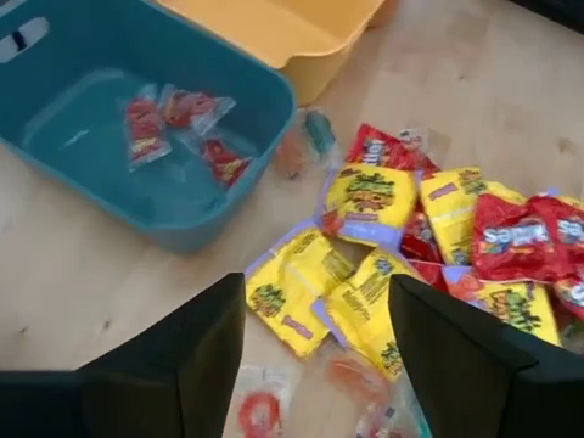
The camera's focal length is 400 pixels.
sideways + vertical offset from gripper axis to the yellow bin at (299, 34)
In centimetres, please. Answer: 0.1 centimetres to the right and 10.1 centimetres up
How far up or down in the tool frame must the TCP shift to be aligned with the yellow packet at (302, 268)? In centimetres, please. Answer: 7.4 centimetres down
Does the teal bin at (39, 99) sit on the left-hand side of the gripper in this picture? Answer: yes
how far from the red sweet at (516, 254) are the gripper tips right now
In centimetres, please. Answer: 24.0 centimetres
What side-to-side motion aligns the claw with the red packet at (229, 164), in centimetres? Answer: 5.8 centimetres to the left
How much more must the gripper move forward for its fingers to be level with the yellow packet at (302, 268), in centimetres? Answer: 16.4 centimetres
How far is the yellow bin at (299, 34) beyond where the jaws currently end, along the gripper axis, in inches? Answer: 14.3 inches
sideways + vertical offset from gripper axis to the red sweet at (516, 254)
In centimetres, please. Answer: 15.8 centimetres to the right and 6.5 centimetres down
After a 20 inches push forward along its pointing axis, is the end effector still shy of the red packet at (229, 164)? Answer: no
